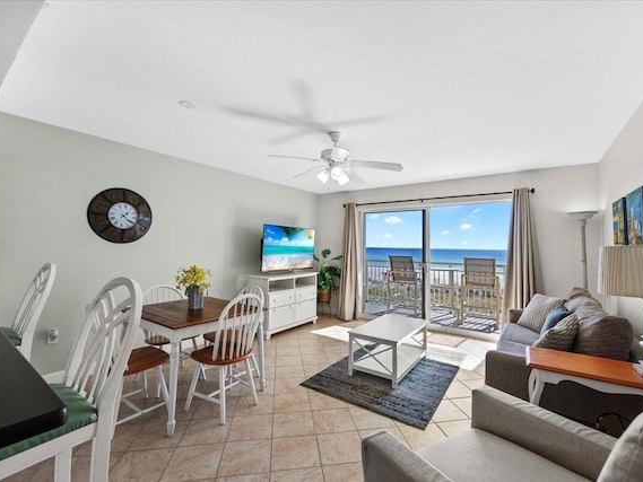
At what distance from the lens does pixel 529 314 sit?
2987 millimetres

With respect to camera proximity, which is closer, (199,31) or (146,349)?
(199,31)

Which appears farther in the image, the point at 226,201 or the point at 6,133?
the point at 226,201

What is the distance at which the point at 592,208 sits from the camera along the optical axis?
3373 millimetres

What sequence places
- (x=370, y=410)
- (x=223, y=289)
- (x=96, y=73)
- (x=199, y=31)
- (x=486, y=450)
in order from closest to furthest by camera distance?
(x=486, y=450) → (x=199, y=31) → (x=96, y=73) → (x=370, y=410) → (x=223, y=289)

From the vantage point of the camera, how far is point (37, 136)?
2.64 meters

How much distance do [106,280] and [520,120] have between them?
4.17 meters

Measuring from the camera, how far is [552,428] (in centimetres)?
112

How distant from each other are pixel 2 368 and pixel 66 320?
2.82 metres

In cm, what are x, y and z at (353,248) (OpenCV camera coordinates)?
(58, 14, 512)

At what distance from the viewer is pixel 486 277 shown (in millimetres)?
4399

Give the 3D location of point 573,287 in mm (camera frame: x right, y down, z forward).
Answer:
(3124, 575, 3443)

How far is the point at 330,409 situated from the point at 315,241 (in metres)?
3.70

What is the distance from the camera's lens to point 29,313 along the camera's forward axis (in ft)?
5.77

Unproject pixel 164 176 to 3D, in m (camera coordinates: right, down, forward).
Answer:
(-1.85, -0.76, 3.47)

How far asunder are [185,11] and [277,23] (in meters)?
0.42

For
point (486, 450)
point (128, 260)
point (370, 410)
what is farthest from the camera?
point (128, 260)

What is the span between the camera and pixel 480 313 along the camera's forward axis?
4.93 m

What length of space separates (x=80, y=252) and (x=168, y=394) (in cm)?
171

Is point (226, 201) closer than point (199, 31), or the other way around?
point (199, 31)

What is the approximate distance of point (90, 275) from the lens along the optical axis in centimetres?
292

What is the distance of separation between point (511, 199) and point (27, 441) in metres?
4.74

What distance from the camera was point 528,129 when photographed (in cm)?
248
